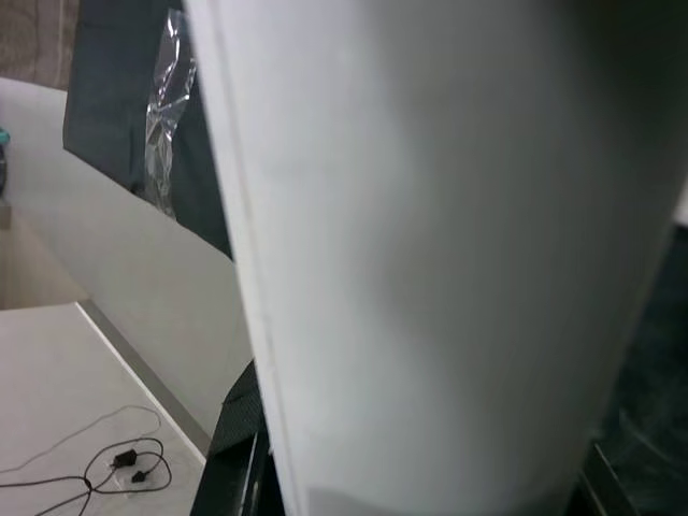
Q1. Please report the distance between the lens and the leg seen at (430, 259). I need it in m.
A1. 0.049 m

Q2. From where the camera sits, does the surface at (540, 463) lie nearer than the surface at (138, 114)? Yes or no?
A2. yes

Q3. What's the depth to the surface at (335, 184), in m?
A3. 0.048 m

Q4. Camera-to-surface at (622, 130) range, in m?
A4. 0.046 m

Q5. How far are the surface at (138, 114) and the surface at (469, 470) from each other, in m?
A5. 0.471 m

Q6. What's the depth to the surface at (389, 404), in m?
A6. 0.056 m

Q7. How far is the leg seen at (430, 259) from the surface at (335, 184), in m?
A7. 0.013 m

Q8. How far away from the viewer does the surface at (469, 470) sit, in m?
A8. 0.060 m

